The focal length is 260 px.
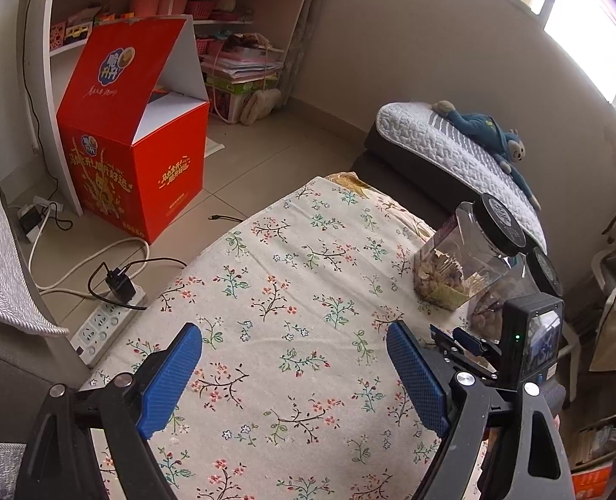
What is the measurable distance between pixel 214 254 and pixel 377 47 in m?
1.113

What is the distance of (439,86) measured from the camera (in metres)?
0.841

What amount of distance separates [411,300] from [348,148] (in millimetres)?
958

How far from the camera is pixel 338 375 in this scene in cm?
25.9

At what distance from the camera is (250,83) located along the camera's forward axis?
881 mm

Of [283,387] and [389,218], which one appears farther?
[389,218]

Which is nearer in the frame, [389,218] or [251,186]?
[389,218]

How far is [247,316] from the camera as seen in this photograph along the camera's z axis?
27.0 cm

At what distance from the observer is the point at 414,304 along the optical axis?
35.2 centimetres

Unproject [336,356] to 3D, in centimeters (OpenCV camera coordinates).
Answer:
(3.2, 11.7, 27.1)

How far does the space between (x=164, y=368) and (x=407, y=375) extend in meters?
0.090

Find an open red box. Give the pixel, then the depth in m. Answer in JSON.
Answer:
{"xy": [138, 145], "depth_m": 0.365}

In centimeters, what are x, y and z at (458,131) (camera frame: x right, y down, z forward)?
(47.6, -37.3, 66.8)

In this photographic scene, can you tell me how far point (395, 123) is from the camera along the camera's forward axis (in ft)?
1.811

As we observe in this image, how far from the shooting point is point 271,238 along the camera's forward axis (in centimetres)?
35.0

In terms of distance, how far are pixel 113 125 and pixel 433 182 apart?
687 mm

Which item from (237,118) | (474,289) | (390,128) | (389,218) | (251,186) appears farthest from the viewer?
(237,118)

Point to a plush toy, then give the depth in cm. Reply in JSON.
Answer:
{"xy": [486, 132], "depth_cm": 65.4}

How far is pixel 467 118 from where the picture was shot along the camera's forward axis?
2.249ft

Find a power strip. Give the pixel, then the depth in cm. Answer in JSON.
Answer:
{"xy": [104, 323], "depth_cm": 38.9}

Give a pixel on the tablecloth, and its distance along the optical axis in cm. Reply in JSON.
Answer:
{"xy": [291, 273], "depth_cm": 32.3}
